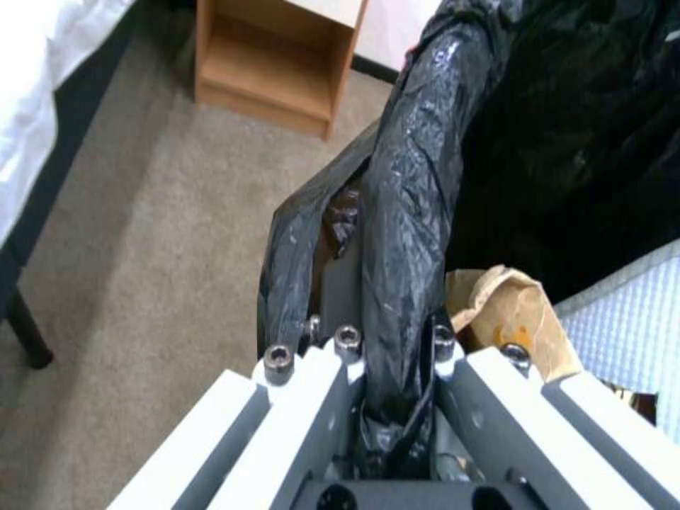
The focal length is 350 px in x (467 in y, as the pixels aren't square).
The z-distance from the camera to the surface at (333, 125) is 111 cm.
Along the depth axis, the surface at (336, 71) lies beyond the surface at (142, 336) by 39 cm.
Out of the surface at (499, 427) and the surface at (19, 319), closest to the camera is the surface at (499, 427).
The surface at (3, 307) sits 36 cm from the camera.
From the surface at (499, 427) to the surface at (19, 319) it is 64 cm.
